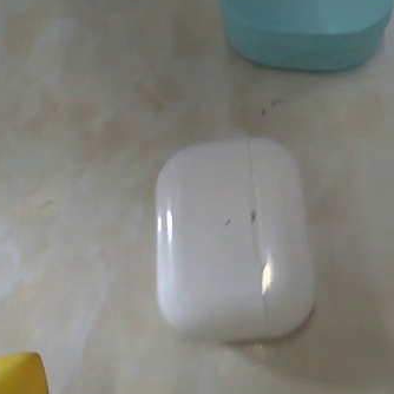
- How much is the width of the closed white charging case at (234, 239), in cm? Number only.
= 4.3
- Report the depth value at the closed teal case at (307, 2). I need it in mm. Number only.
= 150
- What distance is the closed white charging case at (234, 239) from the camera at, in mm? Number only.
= 126
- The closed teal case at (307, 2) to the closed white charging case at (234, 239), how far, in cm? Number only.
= 8.2
